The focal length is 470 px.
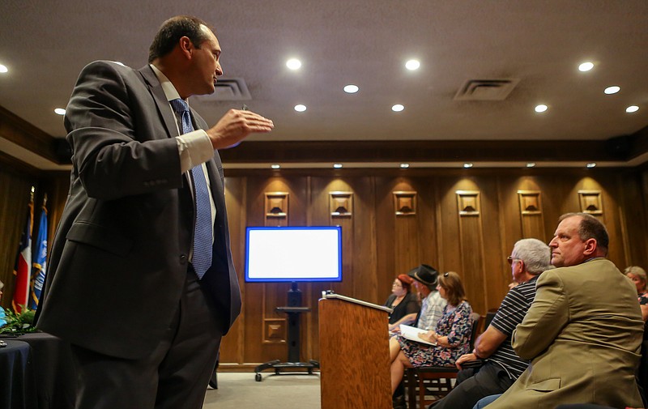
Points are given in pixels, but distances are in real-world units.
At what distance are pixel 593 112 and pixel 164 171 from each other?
603cm

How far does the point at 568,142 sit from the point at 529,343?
5.90 m

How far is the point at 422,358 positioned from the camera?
3.58 m

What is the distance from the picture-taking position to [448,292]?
3652mm

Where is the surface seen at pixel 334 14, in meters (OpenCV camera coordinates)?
(0.08, -1.47, 3.61)

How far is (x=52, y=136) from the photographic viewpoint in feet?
20.7

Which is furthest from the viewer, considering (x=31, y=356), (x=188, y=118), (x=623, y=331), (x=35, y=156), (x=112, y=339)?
(x=35, y=156)

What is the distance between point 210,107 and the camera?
5.36m

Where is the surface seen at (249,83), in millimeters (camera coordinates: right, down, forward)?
(-771, -1242, 4816)

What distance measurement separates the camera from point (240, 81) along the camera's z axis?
15.6 feet

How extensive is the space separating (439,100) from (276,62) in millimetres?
1952

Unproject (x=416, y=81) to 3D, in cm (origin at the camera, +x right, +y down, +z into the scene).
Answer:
(94, -125, 477)

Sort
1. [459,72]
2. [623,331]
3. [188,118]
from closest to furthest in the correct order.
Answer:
[188,118]
[623,331]
[459,72]

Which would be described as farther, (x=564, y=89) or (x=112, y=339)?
(x=564, y=89)

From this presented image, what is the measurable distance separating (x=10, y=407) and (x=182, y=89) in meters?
1.54

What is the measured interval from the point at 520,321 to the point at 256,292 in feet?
15.6

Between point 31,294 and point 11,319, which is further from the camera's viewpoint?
point 31,294

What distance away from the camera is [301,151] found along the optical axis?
6656 millimetres

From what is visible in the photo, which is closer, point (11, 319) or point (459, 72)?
point (11, 319)

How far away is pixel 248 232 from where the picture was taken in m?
6.45

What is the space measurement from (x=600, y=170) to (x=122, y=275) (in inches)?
302

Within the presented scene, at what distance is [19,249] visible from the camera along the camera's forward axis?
630cm

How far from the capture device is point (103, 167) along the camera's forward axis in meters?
0.86
